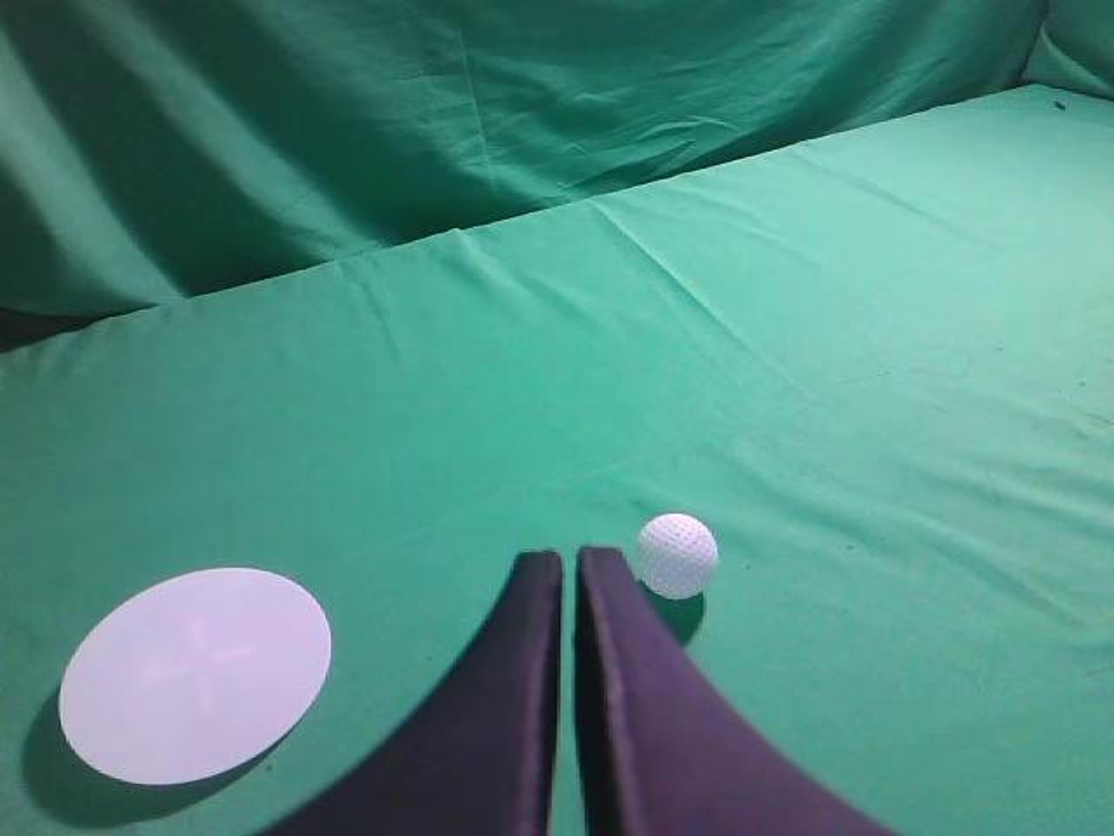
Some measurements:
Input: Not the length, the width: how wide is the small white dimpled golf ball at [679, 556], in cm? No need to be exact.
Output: 4cm, roughly.
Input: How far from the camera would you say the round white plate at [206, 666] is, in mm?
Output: Somewhere near 407mm.
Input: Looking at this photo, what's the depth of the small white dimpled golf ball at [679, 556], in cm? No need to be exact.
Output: The small white dimpled golf ball at [679, 556] sits about 40cm away.
